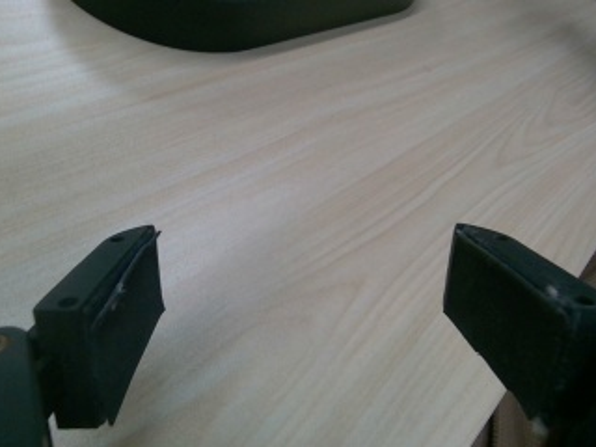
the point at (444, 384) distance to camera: 16.1 cm
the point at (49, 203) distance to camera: 13.7 cm
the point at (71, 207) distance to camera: 13.9 cm
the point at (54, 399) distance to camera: 6.3 cm
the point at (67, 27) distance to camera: 18.2 cm
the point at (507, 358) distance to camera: 8.1 cm
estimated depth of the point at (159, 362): 12.6 cm
